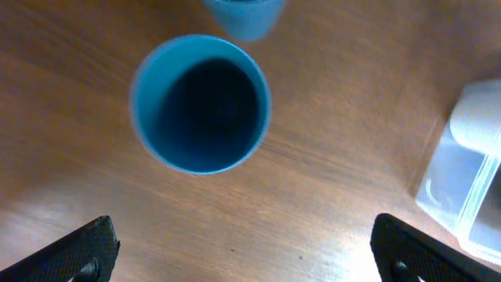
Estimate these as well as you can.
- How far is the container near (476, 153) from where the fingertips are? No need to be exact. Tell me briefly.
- The gap is 292 mm.
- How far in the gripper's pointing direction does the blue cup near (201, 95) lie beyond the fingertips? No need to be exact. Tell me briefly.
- 262 mm.
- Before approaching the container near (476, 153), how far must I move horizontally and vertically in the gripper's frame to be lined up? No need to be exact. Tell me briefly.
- You'd move 231 mm right and 68 mm down.
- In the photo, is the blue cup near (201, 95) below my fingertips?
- No.
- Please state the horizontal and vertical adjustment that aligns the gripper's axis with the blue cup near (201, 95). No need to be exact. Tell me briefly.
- You'd move 56 mm left and 40 mm down.
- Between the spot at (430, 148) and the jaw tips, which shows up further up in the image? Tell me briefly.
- In the image, the spot at (430, 148) appears further up.
